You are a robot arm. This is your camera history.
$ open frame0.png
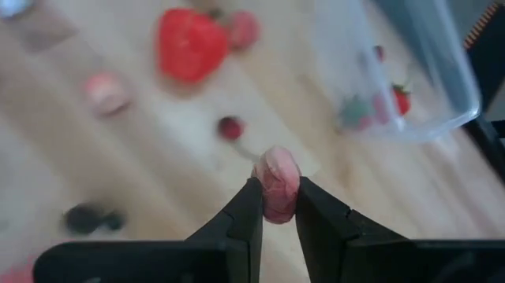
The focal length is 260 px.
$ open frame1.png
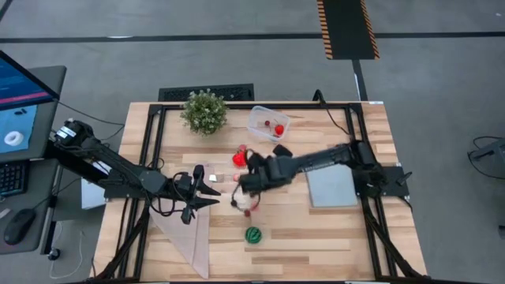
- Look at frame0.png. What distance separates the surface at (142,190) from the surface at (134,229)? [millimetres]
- 31 mm.
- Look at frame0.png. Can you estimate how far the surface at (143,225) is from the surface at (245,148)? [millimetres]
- 109 mm.
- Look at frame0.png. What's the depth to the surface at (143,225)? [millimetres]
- 202 mm.
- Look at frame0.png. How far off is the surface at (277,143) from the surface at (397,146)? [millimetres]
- 169 mm.
